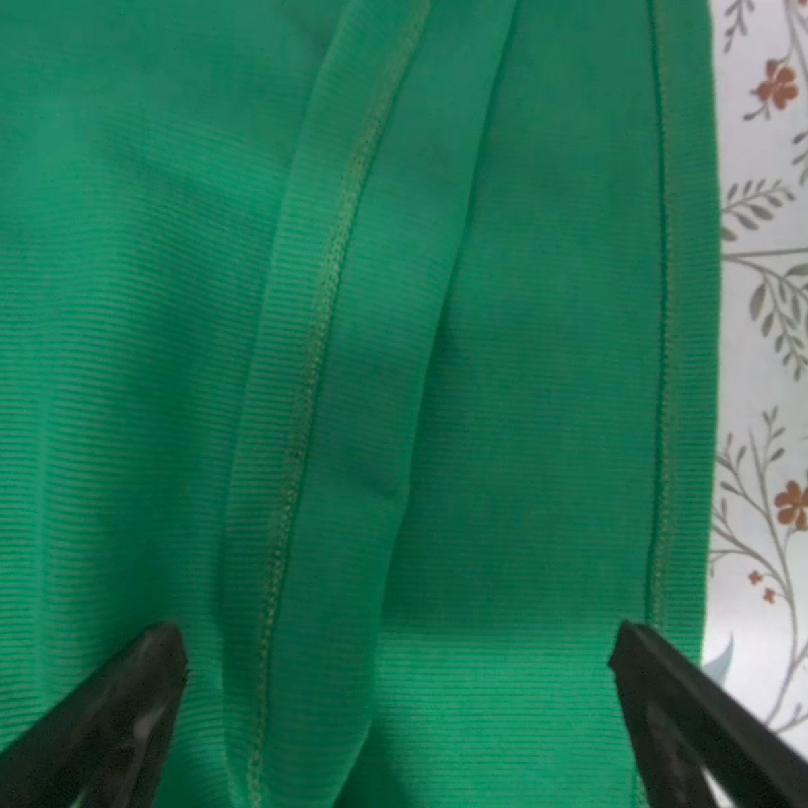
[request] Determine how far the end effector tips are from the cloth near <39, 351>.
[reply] approximately 98 millimetres
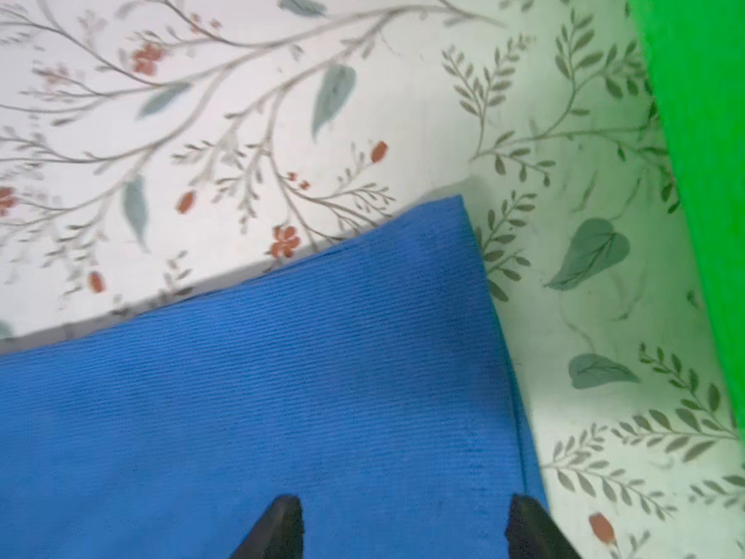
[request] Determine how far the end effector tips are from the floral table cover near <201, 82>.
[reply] approximately 182 millimetres
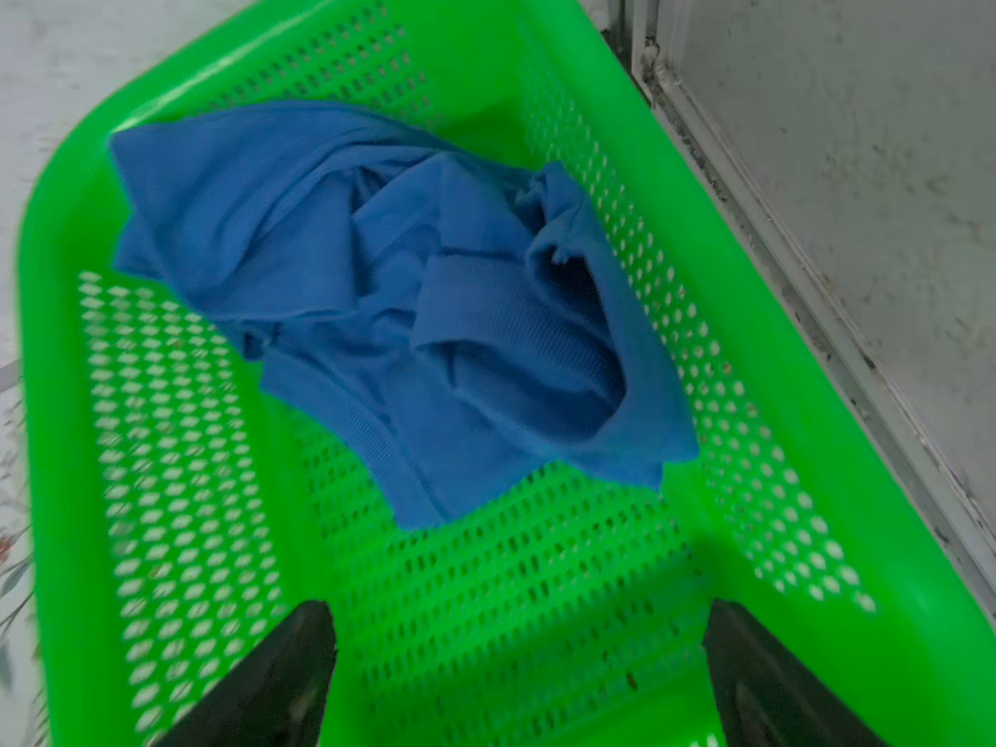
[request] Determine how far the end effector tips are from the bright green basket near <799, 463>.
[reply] approximately 96 millimetres
